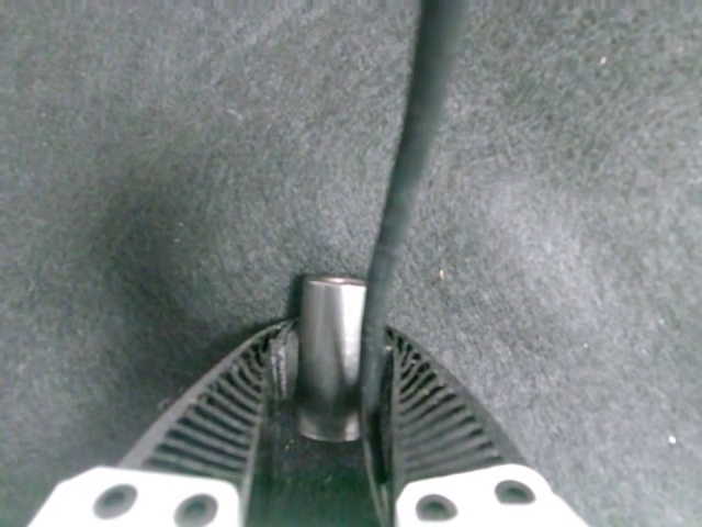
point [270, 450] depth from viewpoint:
0.090m
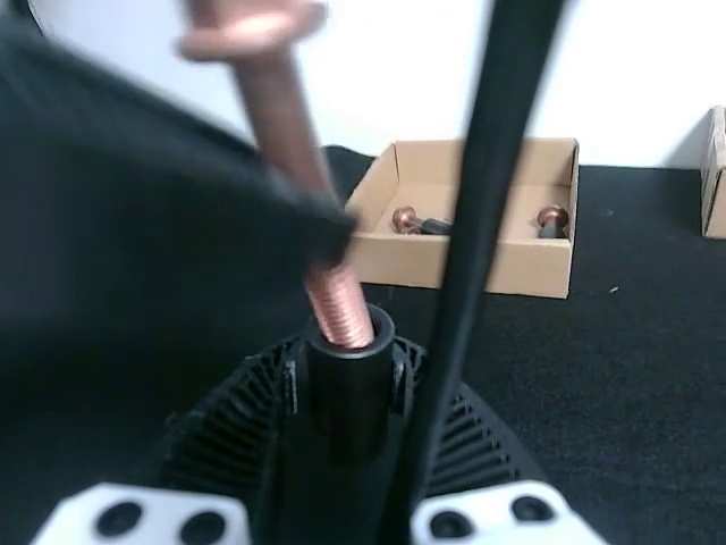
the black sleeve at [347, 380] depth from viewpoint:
0.107m
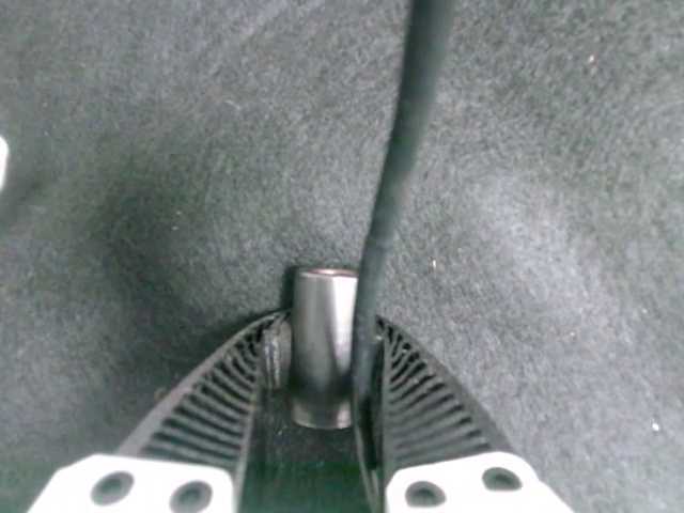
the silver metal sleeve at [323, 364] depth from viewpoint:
0.109m
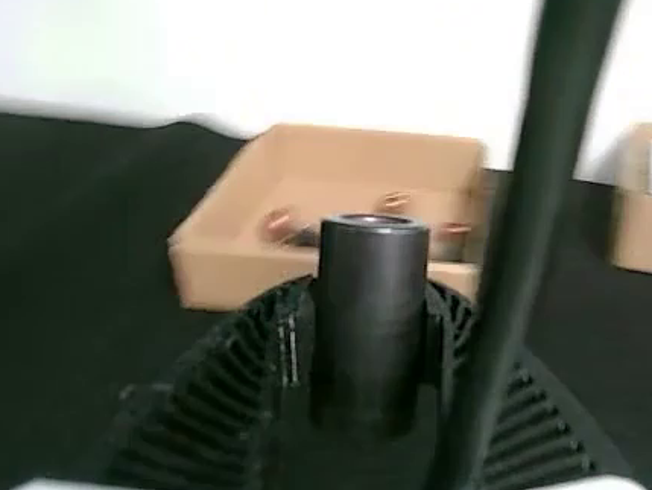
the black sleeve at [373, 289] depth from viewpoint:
0.110m
